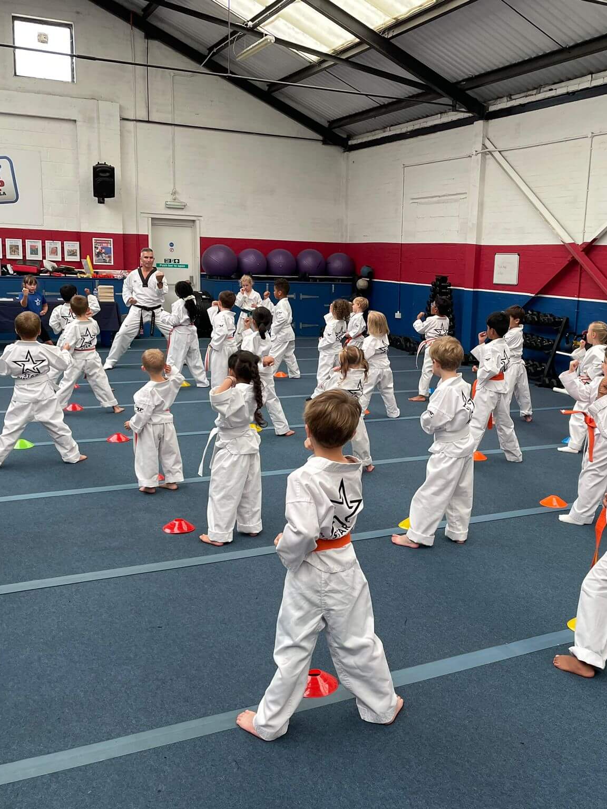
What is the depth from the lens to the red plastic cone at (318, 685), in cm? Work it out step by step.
Edge pixels: (306, 684), (338, 684)
Real span across the line of sight ~ 16.5 cm
Span in pixels = 338 - 306 = 32 px
Focal length ~ 730 px
Distance = focal length * real span / span in pixels = 730 * 16.5 / 32 = 376.4 cm
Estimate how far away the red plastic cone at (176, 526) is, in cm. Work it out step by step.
Edge pixels: (162, 528), (195, 528)
Real span across the line of sight ~ 26.1 cm
Span in pixels = 195 - 162 = 33 px
Distance = focal length * real span / span in pixels = 730 * 26.1 / 33 = 577.4 cm
